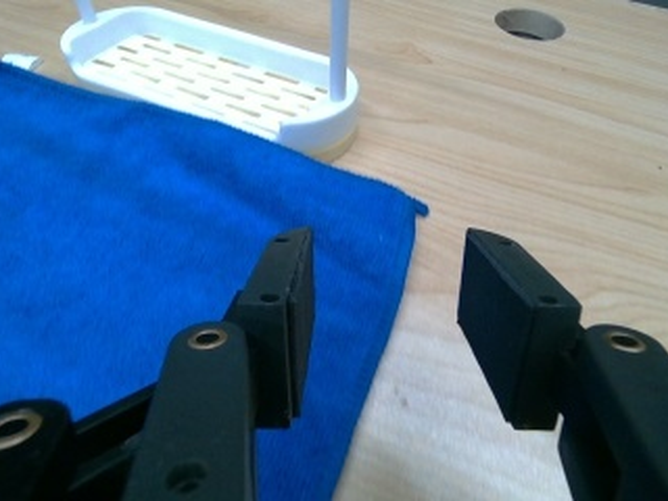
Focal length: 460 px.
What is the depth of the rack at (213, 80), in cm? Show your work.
Actual span ≈ 14.2 cm
Edge pixels: (80, 80), (358, 80)
Span in pixels = 358 - 80 = 278 px
Depth = focal length × actual span / span in pixels = 460 × 14.2 / 278 = 23.5 cm
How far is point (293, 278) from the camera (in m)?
0.084
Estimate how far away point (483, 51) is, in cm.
29.5
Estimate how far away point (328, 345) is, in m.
0.156
